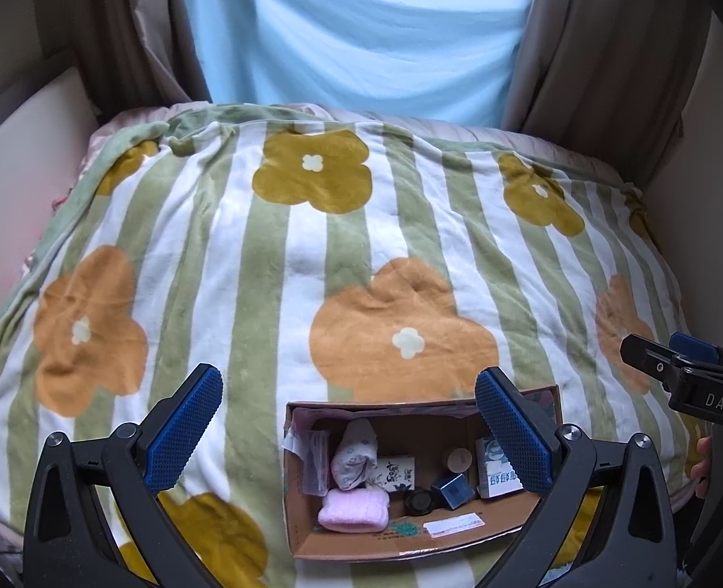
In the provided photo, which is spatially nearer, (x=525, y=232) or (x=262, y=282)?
(x=262, y=282)

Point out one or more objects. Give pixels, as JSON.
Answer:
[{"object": "box", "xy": [389, 545]}, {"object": "blanket", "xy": [261, 257]}]

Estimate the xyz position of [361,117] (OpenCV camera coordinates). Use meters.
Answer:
(0.006, -0.467, 0.702)

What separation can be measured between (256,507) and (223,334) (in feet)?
0.82

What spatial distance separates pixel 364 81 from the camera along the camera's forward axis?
2.330 feet

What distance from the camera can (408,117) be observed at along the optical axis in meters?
0.77

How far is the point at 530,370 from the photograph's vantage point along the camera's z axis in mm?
478

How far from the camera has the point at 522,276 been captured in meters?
0.57

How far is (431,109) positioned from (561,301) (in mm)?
680

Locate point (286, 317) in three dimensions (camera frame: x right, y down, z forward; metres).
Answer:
(-0.113, 0.035, 0.441)

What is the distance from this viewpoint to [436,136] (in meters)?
0.73

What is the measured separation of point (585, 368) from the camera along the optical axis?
490 mm

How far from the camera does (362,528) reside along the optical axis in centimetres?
27.5

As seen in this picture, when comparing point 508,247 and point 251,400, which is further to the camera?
point 508,247

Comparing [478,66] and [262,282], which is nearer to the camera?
[262,282]

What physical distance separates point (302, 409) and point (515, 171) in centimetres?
78.4

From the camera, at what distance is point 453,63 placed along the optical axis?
66.3cm

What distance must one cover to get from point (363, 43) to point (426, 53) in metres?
0.18
